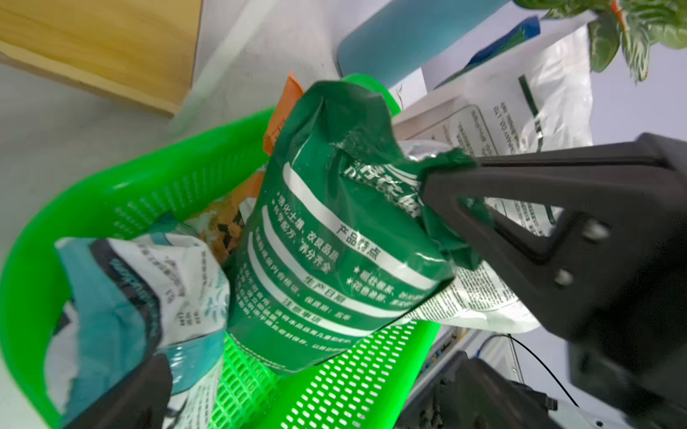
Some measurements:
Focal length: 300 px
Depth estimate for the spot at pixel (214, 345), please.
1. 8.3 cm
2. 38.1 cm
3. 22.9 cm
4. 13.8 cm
4.
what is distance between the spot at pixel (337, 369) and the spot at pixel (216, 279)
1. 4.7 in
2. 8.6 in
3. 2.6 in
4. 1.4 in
2.
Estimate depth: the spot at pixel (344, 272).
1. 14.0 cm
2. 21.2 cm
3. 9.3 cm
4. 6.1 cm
1.
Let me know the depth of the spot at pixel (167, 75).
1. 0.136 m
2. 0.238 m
2.
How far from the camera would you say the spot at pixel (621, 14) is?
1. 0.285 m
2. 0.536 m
1.
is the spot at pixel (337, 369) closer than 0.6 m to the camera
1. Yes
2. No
1.
